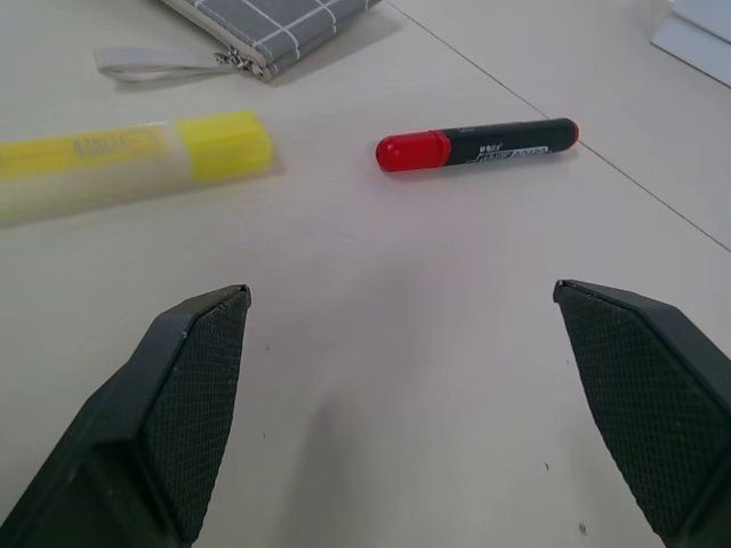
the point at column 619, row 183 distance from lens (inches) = 10.4
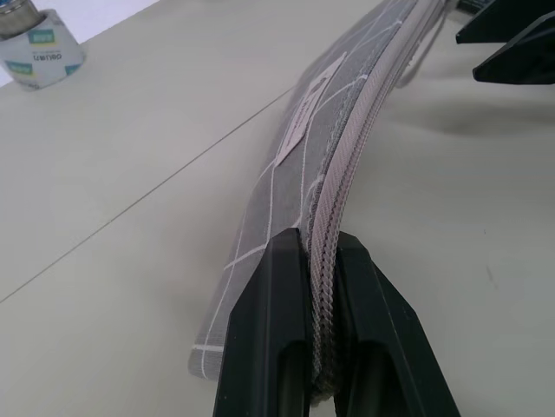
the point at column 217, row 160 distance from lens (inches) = 10.1
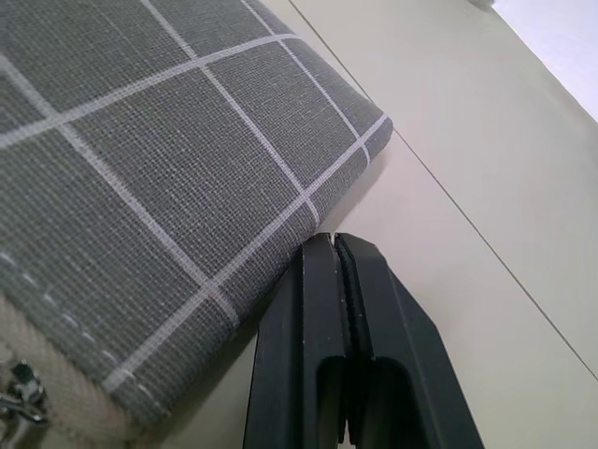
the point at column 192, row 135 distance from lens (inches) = 3.1
